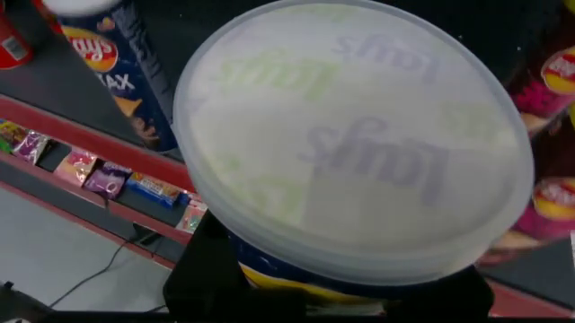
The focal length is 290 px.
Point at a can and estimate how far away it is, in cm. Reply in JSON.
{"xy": [102, 25], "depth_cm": 23.9}
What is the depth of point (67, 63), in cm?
51.4
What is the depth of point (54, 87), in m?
0.478
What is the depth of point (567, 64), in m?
0.263
